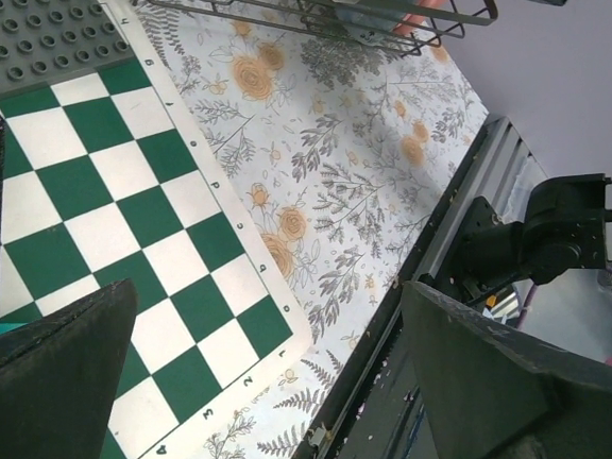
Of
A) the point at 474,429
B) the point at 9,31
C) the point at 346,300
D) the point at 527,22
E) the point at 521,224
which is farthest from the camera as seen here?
the point at 527,22

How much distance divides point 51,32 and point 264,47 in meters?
0.201

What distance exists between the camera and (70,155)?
0.953ft

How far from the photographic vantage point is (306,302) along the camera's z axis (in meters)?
0.379

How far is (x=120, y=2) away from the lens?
0.353 meters

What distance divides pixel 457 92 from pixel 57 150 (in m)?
0.555

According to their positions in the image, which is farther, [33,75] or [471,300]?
[471,300]

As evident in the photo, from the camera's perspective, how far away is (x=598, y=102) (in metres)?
0.676

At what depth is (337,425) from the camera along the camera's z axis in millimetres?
368

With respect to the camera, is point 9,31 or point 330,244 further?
point 330,244

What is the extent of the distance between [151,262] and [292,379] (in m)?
0.139

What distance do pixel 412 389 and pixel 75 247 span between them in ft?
1.029

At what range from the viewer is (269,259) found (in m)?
0.366

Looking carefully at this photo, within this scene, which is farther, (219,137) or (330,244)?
(330,244)

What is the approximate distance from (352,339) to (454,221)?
222 mm

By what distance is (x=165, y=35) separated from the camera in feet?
1.222

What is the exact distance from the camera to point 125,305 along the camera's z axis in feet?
0.447

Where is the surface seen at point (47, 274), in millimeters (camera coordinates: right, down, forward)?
(-154, 27, 259)

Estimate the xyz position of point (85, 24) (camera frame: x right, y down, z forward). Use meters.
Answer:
(-0.159, -0.147, 0.317)

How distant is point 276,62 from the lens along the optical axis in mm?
448

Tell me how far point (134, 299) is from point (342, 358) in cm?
26.7

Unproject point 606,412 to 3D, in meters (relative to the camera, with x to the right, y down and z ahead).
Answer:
(0.038, 0.023, 0.061)

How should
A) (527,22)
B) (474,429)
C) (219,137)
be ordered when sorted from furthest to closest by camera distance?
(527,22)
(219,137)
(474,429)
